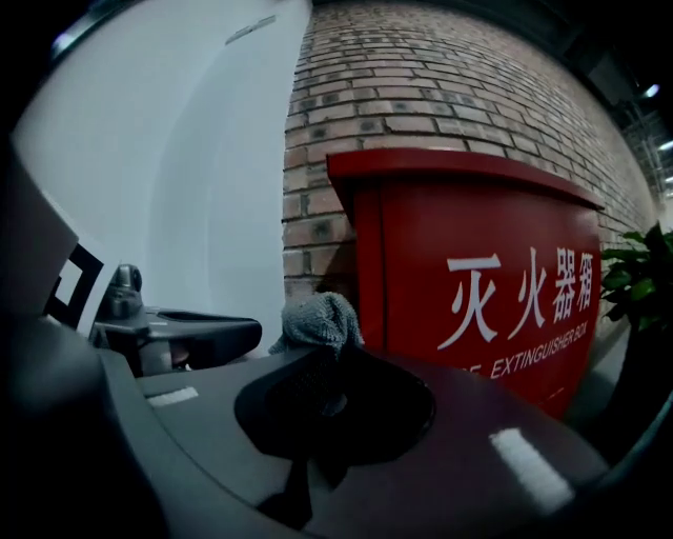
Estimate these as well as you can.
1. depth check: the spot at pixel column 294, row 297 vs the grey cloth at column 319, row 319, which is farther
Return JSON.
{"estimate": "spot at pixel column 294, row 297"}
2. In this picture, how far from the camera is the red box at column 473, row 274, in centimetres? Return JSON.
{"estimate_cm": 8.4}
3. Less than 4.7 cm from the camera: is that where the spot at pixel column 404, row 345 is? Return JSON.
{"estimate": false}
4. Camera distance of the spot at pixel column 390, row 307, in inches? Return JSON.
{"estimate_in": 3.7}
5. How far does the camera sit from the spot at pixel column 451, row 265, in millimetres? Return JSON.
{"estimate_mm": 87}
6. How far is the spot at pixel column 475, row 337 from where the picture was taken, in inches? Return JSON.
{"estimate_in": 3.3}
